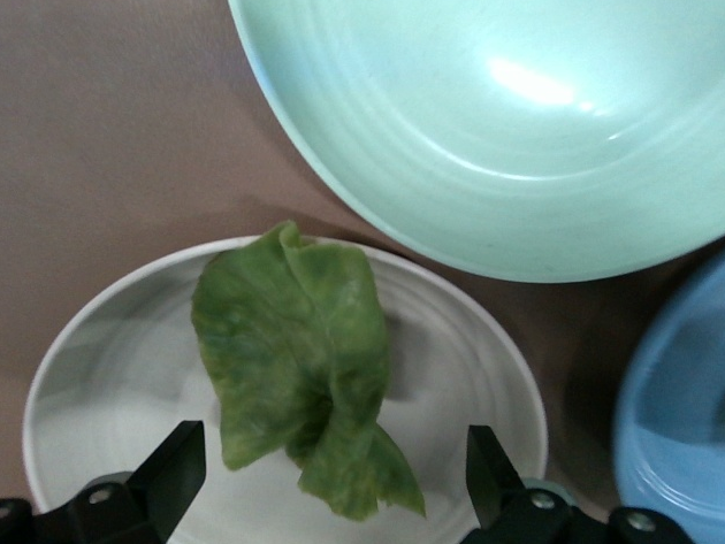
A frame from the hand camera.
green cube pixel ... not in view
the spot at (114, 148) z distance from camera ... 15 centimeters
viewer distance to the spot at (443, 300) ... 16 centimeters
